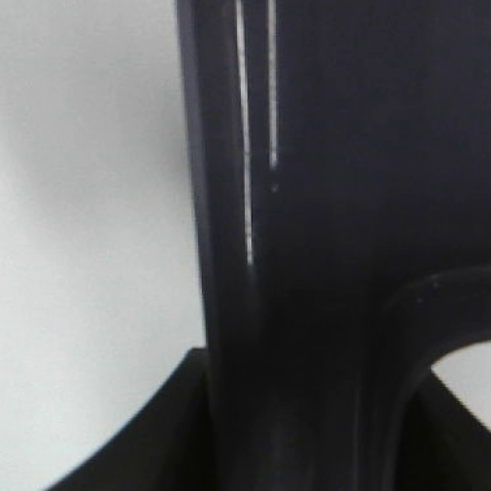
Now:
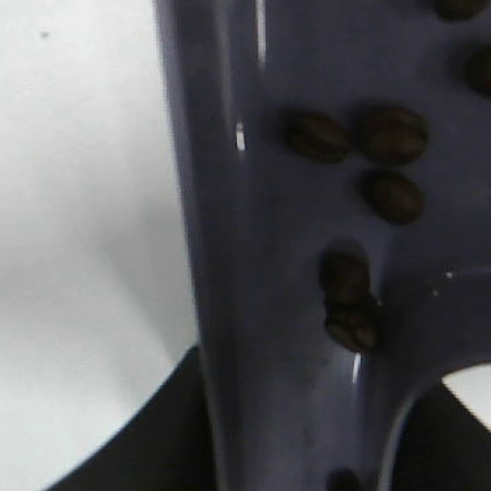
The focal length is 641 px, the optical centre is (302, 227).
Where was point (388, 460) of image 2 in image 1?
on the gripper
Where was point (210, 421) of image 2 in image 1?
on the gripper
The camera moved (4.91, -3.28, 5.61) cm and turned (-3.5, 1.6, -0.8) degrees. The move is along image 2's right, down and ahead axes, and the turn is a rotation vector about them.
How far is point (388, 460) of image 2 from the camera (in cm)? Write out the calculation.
In image 1: it moves with the camera, so can't triangulate
Depth ≈ 10.9 cm
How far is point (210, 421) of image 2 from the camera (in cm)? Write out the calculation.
In image 1: it moves with the camera, so can't triangulate
Depth ≈ 10.4 cm
